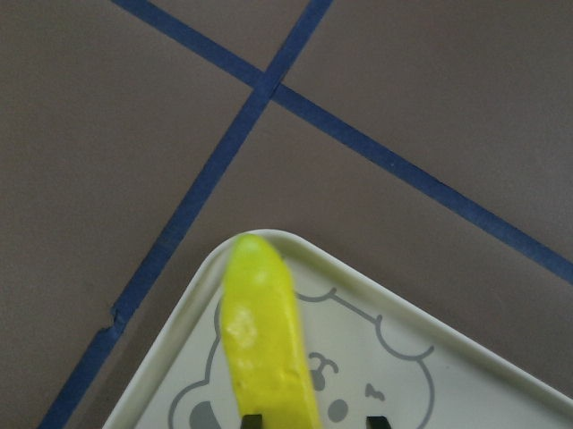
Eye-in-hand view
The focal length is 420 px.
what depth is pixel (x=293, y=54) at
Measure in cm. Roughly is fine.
21cm.
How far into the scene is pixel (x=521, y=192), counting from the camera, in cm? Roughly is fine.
It's roughly 21cm from the lens.
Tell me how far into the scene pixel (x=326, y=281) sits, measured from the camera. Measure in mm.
Pixel (x=326, y=281) sits about 199mm away.
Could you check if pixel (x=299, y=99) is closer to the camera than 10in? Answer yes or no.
yes
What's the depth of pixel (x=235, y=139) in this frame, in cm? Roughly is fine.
Roughly 20cm from the viewpoint.
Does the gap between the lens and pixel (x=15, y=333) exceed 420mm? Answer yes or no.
no
